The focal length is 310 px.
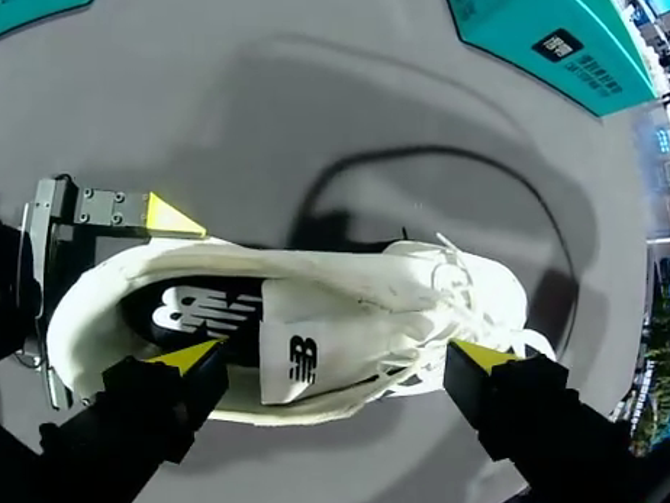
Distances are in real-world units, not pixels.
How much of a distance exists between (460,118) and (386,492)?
368 millimetres

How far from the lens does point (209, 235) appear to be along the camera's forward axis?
0.193 m

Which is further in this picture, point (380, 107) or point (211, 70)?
point (380, 107)

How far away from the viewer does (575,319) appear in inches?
12.37

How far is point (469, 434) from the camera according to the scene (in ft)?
0.840

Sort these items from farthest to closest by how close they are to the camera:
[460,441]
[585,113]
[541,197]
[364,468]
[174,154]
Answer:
1. [585,113]
2. [541,197]
3. [460,441]
4. [364,468]
5. [174,154]

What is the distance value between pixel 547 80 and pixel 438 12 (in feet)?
0.614

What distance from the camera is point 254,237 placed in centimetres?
20.2

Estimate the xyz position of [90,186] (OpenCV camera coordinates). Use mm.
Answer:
(-175, -44, 165)

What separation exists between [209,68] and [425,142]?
18.7cm

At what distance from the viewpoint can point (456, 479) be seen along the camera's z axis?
25.2cm

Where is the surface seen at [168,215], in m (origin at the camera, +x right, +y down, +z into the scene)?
(-0.092, -0.019, 0.152)

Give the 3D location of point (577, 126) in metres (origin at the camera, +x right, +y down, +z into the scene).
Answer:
(0.372, -0.184, 0.331)

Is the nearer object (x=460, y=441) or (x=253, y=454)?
(x=253, y=454)

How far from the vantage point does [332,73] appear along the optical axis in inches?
8.65

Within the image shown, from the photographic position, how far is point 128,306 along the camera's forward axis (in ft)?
0.452

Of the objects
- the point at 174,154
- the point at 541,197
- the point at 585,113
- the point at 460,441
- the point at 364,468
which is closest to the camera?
the point at 174,154

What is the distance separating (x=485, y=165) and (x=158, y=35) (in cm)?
31.9

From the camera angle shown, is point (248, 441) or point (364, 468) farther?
point (364, 468)

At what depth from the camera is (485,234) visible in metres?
0.260

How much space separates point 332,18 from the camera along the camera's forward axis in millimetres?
221

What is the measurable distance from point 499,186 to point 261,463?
0.327 metres

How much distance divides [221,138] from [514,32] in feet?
1.040
